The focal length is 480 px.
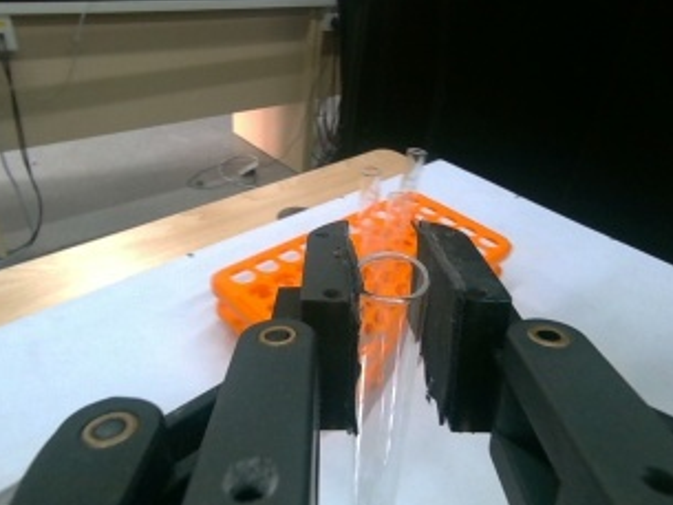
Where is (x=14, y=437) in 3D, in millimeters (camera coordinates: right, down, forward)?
(-195, 112, 286)

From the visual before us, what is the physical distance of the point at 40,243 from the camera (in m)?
1.518

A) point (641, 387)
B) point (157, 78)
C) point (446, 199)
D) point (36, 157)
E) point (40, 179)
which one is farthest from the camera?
point (36, 157)

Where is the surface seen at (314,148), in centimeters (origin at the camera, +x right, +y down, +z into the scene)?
(-9.2, -43.1, 199.8)

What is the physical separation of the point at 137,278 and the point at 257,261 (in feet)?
0.403

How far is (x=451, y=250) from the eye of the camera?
0.096 m

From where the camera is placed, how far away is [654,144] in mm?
999

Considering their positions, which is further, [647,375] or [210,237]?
[210,237]

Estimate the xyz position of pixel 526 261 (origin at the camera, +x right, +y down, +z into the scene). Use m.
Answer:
(0.197, 0.009, 0.497)

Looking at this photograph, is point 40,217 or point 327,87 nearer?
point 40,217

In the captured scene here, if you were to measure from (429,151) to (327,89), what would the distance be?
581 mm

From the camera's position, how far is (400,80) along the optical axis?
4.853 feet

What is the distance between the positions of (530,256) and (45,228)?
5.252 ft

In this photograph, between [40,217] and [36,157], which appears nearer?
[40,217]

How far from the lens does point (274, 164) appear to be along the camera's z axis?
2.153 meters

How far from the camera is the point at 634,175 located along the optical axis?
104.5 centimetres

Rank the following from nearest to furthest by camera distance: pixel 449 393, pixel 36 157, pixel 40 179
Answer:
1. pixel 449 393
2. pixel 40 179
3. pixel 36 157

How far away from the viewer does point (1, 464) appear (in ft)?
0.891

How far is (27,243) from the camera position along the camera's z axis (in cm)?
151.2

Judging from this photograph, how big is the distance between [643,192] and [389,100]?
2.576 feet

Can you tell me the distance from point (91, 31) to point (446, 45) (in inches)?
38.72

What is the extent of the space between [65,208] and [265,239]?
1.516 metres

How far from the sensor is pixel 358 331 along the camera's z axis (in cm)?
8.7
